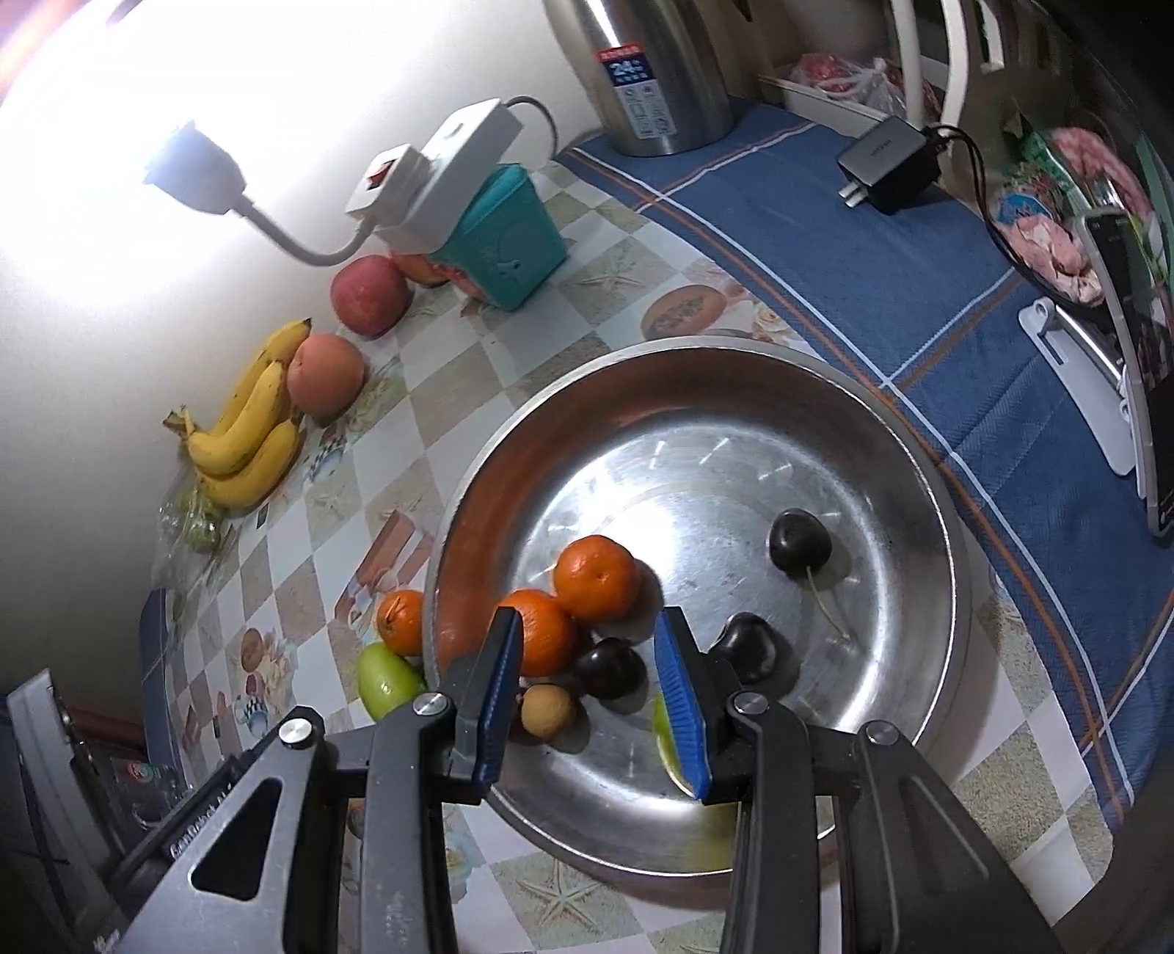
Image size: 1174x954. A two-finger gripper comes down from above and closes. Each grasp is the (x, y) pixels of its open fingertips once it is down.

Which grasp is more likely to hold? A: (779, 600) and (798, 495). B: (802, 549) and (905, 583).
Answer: A

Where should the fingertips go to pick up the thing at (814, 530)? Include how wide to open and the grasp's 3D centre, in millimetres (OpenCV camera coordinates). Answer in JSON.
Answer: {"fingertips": [[745, 533], [852, 562]], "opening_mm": 49, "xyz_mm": [88, 18, 171]}

